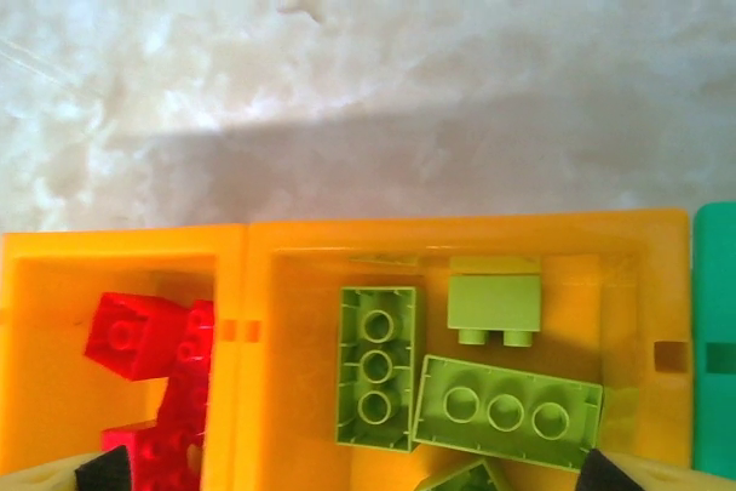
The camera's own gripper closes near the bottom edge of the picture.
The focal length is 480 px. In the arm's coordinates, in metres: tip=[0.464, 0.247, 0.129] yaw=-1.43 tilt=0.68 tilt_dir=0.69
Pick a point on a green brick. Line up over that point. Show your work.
Green brick: pixel (492, 411)
Spot straight below the gripper: (445, 416)
Error right in the image ≈ 0.016 m
Error up in the image ≈ 0.002 m
Image right, in the arm's axes = (cos(yaw), sin(yaw)) = (cos(-1.43), sin(-1.43)) = (0.140, -0.990)
Image up, in the arm's axes = (-sin(yaw), cos(yaw)) = (0.990, 0.140)
Move = error right × image right + error up × image up = 0.016 × (0.140, -0.990) + 0.002 × (0.990, 0.140) = (0.004, -0.016) m
Goal = tip + move = (0.464, 0.247) + (0.004, -0.016) = (0.468, 0.231) m
Distance to move = √(0.004² + (-0.016)²) = 0.016 m
Already lined up (within 0.02 m)? 0.016 < 0.02, so yes
